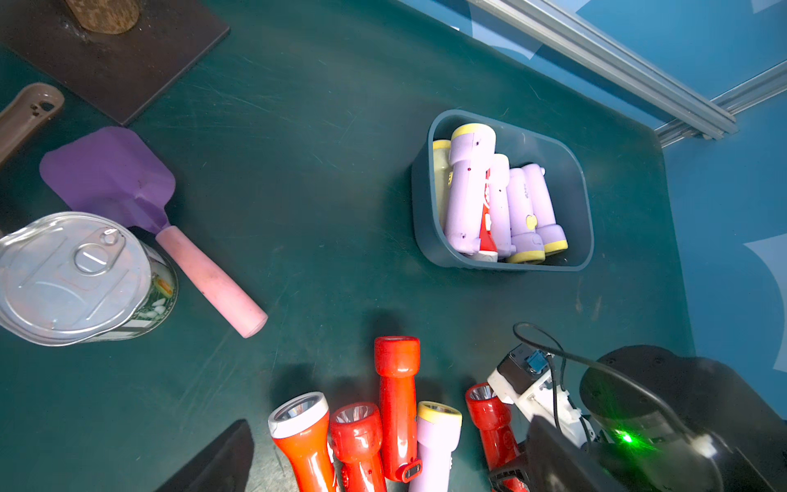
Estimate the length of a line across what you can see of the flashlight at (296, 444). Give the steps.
Real size: about 3.7 cm
Edge pixels: (278, 447), (327, 441)
Size in the image = sqrt((327 - 278)^2 + (447 - 441)^2) = 49 px
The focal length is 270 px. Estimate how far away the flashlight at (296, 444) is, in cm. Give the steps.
Distance = focal length * real size / size in the image = 270 * 3.7 / 49 = 20.4 cm
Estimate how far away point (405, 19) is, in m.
0.38
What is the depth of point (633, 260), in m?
0.50
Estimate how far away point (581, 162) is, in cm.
48.3
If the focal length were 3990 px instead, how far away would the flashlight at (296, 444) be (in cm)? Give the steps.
Distance = focal length * real size / size in the image = 3990 * 3.7 / 49 = 301.3 cm
